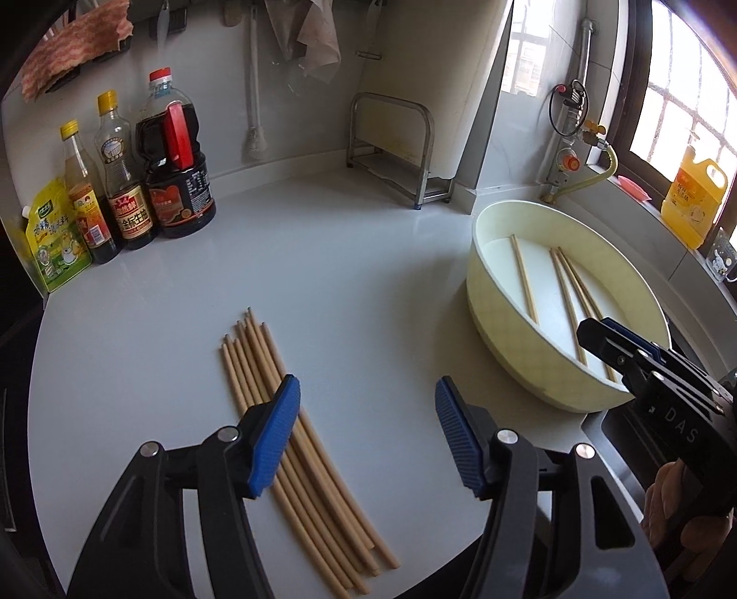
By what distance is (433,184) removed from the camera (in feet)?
1.466

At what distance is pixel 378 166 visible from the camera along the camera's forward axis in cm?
49.6

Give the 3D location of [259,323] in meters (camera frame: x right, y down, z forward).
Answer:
(-0.106, 0.015, 0.262)

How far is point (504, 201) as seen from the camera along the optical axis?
31.0 centimetres

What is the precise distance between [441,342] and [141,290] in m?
0.365

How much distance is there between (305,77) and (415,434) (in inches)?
21.52

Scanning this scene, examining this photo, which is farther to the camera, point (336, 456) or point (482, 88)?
point (482, 88)

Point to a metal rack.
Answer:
(392,148)

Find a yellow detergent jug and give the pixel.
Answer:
[696,203]

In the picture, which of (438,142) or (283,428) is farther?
(438,142)

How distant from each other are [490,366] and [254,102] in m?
0.518

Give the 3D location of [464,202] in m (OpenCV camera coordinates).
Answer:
(0.166, -0.182, 0.440)

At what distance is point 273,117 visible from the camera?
1.288 feet

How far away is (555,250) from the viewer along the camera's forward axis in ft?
1.150

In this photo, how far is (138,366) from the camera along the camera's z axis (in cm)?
21.2

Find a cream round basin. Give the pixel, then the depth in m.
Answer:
[479, 277], 0.234 m

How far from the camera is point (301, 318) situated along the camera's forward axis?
0.270 metres

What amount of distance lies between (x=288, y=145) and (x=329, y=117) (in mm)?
96

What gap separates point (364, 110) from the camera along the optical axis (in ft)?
1.404

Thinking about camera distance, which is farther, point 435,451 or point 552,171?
point 552,171
